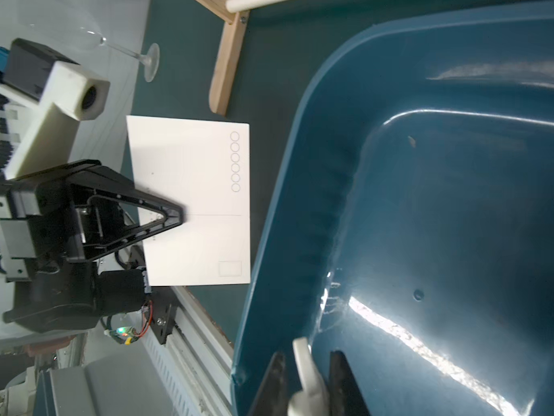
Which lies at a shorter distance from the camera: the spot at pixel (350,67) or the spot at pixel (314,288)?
The spot at pixel (350,67)

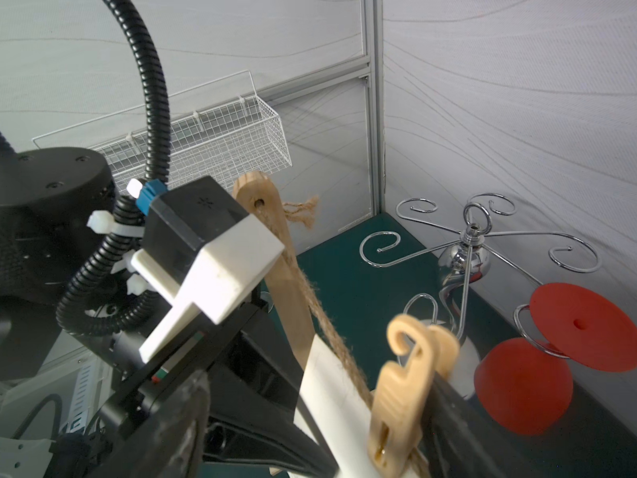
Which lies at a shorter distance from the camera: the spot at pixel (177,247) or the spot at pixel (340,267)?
The spot at pixel (177,247)

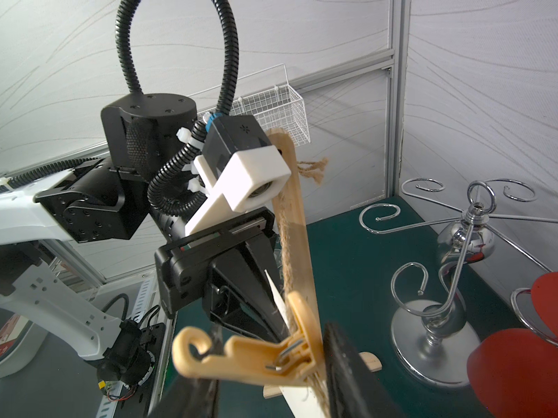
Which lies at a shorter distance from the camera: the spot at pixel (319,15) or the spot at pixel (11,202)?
The spot at pixel (11,202)

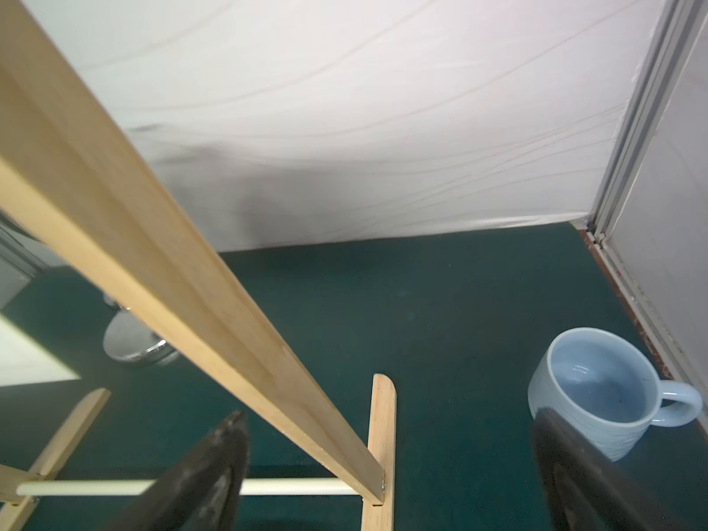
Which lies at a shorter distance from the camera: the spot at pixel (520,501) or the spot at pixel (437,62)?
The spot at pixel (520,501)

